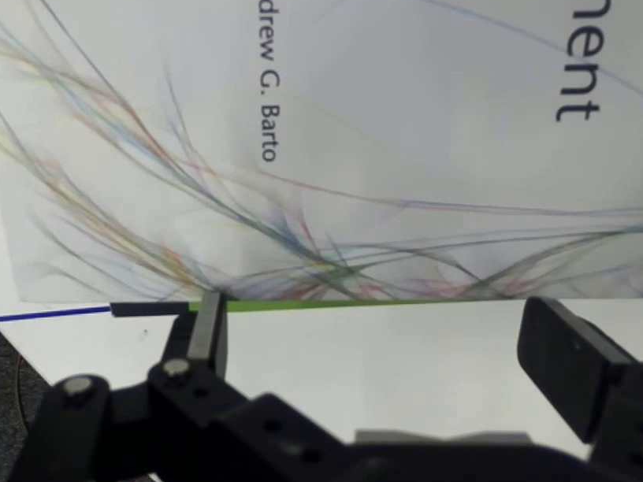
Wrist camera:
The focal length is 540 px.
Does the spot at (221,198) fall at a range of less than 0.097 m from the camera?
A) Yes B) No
B

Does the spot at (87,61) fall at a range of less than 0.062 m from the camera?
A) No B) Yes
A

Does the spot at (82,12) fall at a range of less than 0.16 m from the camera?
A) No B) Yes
B

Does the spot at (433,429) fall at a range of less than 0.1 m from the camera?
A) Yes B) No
B

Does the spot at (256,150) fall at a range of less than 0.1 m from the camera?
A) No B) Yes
A

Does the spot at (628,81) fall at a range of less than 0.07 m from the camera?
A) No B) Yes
A

